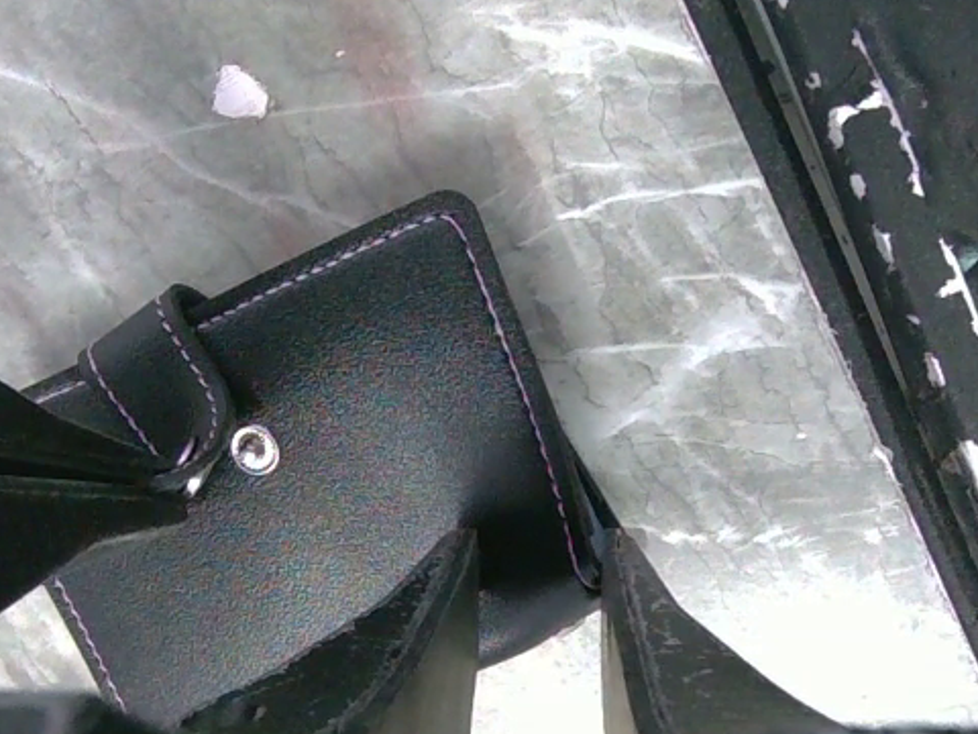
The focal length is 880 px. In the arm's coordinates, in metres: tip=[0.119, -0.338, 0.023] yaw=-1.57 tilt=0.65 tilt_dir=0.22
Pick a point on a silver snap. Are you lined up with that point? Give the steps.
Silver snap: pixel (255, 453)
Going straight down, the gripper lands at: (544, 550)
Offset right in the picture: about -0.050 m
Offset up in the picture: about 0.016 m
Picture right, in the arm's axes = (cos(yaw), sin(yaw)) = (cos(-1.57), sin(-1.57)) = (0.001, -1.000)
Picture up, in the arm's axes = (-sin(yaw), cos(yaw)) = (1.000, 0.001)
Move = offset right * picture right + offset up * picture up = -0.050 * (0.001, -1.000) + 0.016 * (1.000, 0.001) = (0.016, 0.050) m
Goal = tip + move = (0.119, -0.338) + (0.016, 0.050) = (0.135, -0.288) m
Length of the move = sqrt(0.016^2 + 0.050^2) = 0.052 m
Lined up (within 0.02 m)? 0.052 >= 0.02, so no
